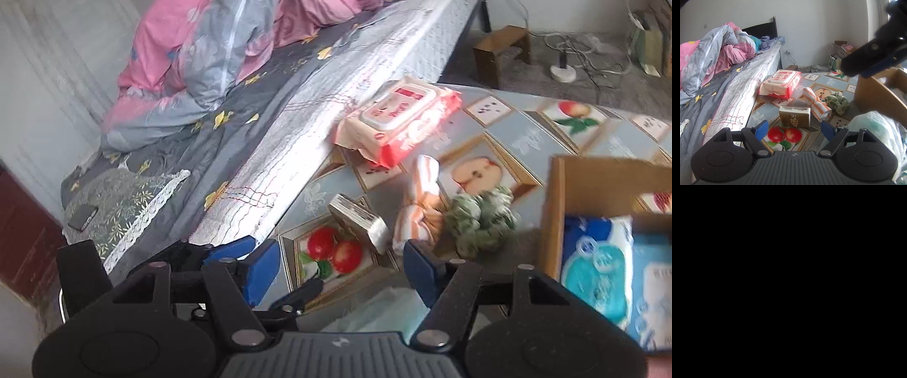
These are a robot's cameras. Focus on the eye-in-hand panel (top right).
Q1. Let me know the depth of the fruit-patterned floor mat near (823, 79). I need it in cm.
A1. Close to 47.8 centimetres.

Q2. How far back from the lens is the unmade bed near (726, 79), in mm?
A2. Depth: 492 millimetres.

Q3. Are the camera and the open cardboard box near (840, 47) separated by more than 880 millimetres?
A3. Yep

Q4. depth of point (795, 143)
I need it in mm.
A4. It's 238 millimetres away.

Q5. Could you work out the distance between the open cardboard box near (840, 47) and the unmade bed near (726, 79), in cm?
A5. 169.7 centimetres or so.

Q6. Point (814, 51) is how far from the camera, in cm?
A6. Estimated at 180.1 centimetres.

